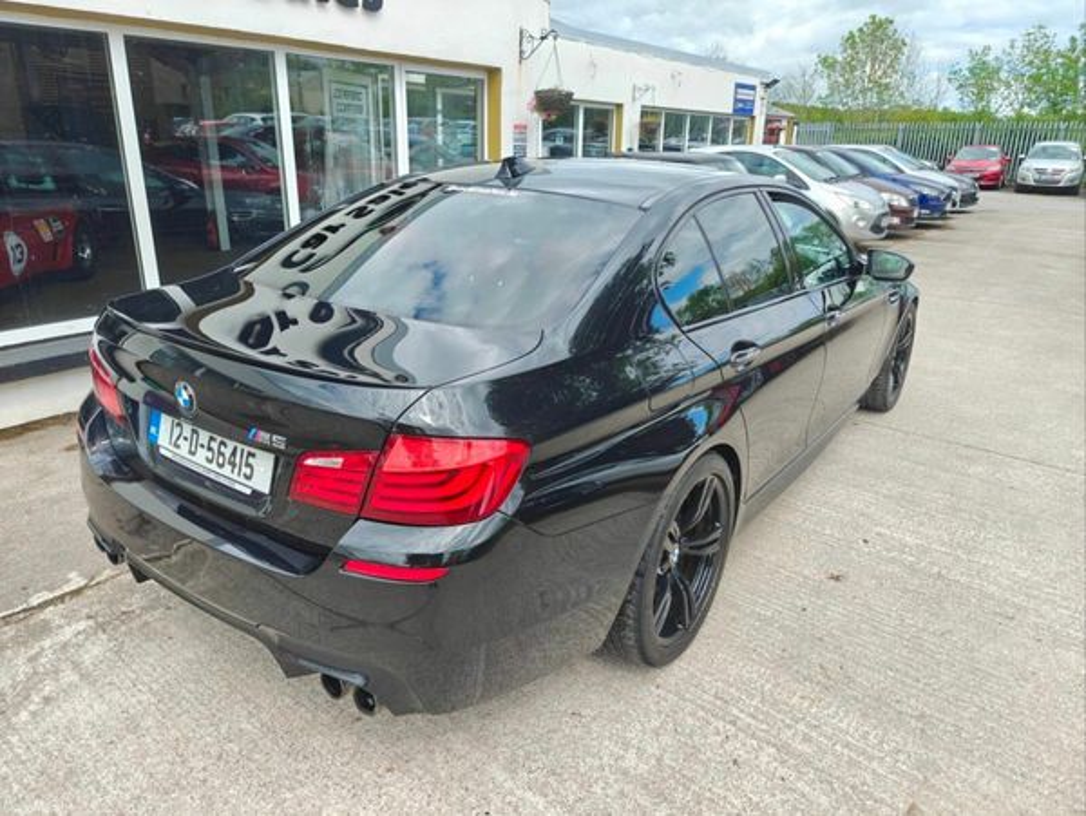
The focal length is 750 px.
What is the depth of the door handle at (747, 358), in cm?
236.6
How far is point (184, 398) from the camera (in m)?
1.818
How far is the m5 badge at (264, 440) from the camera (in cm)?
168.1
